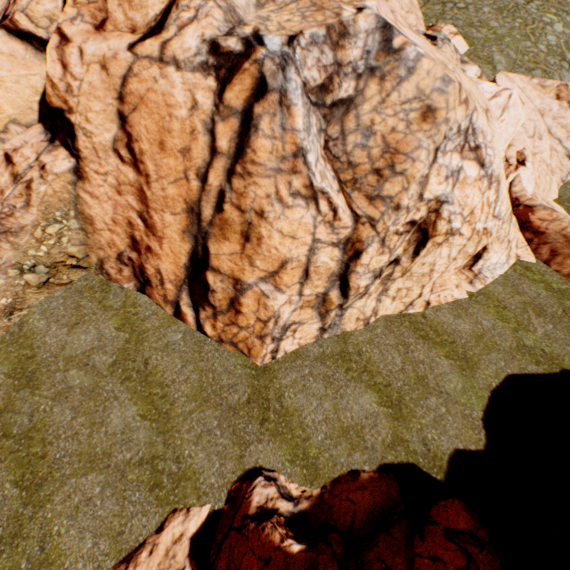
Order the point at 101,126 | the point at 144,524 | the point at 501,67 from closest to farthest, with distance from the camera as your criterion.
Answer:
the point at 144,524 < the point at 101,126 < the point at 501,67

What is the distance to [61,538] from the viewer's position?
254 inches

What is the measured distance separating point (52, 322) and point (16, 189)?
4115 millimetres

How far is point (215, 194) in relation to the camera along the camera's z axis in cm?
755

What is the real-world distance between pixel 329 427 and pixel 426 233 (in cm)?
630

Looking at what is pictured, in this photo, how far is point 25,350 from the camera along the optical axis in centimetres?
875

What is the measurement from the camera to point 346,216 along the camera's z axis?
738 centimetres

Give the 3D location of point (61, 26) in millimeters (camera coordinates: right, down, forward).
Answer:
(-6079, -7021, 7734)

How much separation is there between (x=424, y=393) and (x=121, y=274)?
423 inches

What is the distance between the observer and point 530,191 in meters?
14.0

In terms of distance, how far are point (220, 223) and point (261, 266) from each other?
5.34 feet

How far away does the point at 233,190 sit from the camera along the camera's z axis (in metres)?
7.46

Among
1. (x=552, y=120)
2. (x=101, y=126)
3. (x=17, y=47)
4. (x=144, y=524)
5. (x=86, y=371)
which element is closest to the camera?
(x=144, y=524)

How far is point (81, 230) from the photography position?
9.31m

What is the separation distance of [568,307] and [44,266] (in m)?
19.2

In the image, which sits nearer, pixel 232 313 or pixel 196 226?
pixel 196 226

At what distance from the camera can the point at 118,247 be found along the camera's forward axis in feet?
30.7

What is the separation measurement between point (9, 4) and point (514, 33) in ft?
95.8

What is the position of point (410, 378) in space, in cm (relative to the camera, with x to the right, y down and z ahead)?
(403, 300, 917)

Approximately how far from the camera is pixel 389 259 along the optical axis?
845 cm

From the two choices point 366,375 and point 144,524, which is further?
point 366,375

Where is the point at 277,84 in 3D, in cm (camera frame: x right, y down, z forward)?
(-17, -446, 633)

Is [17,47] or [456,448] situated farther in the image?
[17,47]
